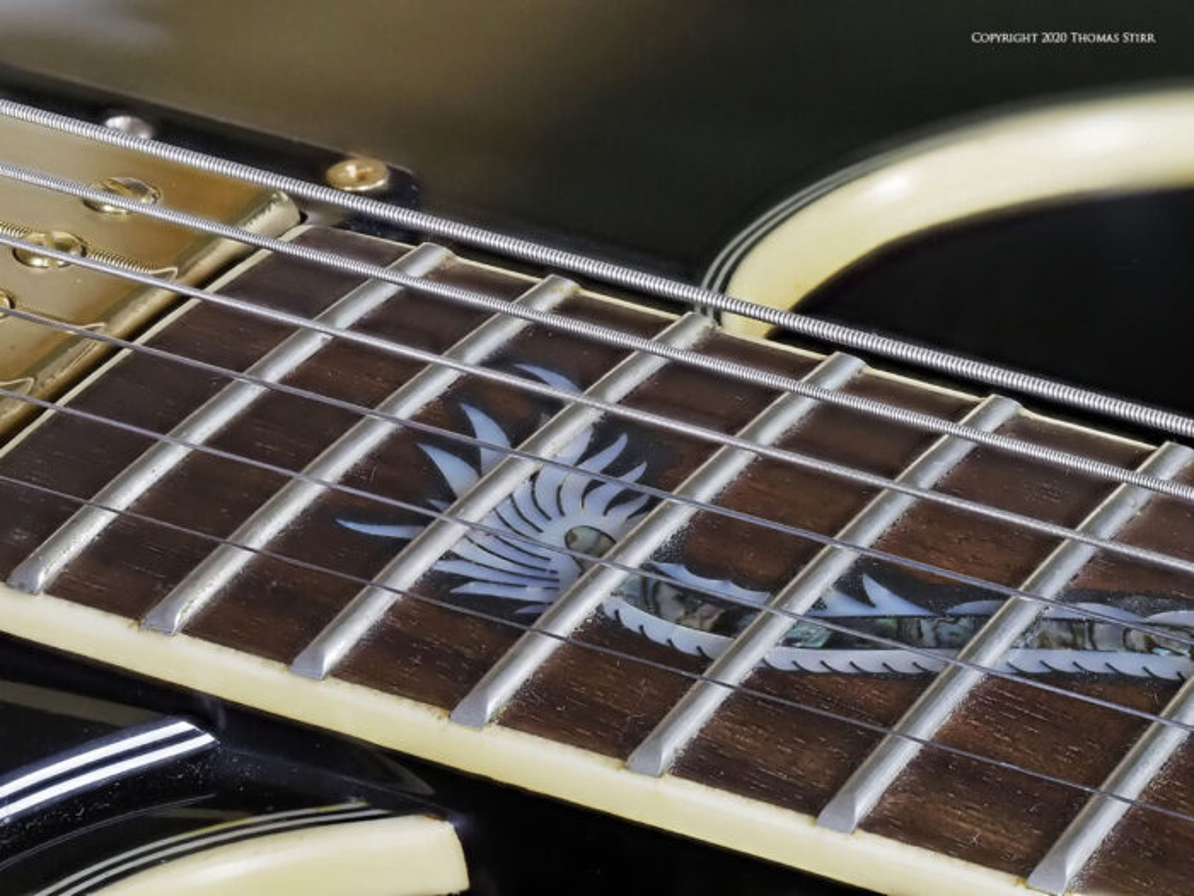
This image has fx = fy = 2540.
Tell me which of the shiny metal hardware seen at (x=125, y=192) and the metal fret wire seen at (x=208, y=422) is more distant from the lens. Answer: shiny metal hardware
